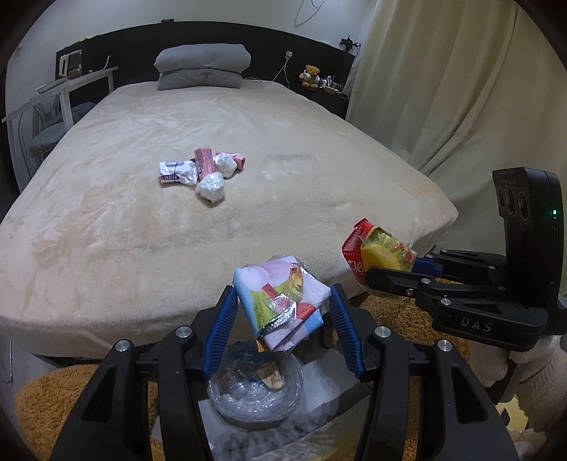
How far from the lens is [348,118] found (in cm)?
194.9

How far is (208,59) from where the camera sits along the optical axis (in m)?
1.070

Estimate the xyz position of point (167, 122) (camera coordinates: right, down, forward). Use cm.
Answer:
(-39.9, -39.1, 59.3)

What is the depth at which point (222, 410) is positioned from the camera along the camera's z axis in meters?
0.380

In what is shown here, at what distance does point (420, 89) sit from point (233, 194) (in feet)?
5.481

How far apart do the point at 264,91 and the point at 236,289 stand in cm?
159.5

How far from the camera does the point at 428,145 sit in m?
1.101

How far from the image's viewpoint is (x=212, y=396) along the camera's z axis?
1.304 feet

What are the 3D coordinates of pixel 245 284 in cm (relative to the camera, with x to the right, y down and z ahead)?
(-2.1, 2.5, 11.2)

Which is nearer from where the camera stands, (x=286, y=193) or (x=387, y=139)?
(x=286, y=193)

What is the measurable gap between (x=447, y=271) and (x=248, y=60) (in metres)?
1.722

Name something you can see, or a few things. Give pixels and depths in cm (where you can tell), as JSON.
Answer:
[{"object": "folded pastel wrapper", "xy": [279, 301], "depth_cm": 10.6}, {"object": "bed", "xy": [106, 231], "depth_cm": 25.8}, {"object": "clear-lined trash bin", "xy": [255, 394]}]

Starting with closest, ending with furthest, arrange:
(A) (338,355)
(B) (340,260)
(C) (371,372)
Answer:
(C) (371,372) < (B) (340,260) < (A) (338,355)

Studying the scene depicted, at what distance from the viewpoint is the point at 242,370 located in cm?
57.2

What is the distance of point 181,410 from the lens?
0.039 m

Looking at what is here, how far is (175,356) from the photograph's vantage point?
6.2cm

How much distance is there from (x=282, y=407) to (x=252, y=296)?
21.40 inches

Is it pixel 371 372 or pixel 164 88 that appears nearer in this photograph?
pixel 371 372
